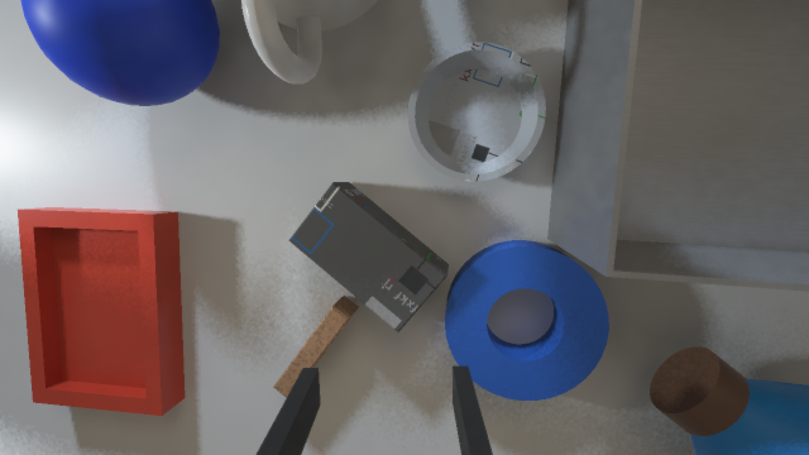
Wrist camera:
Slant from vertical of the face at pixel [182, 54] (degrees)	13
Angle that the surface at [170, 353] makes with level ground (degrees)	90
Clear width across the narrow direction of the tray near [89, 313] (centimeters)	5.7
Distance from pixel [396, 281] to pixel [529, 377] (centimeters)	7.1
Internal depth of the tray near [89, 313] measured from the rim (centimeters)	0.9
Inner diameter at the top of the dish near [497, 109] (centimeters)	5.2
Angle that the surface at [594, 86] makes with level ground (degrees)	90
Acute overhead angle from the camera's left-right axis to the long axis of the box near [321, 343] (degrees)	54
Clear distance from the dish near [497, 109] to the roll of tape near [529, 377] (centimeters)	3.0
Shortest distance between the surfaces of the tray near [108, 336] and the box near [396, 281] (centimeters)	7.0
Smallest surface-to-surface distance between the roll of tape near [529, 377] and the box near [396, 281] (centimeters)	0.6
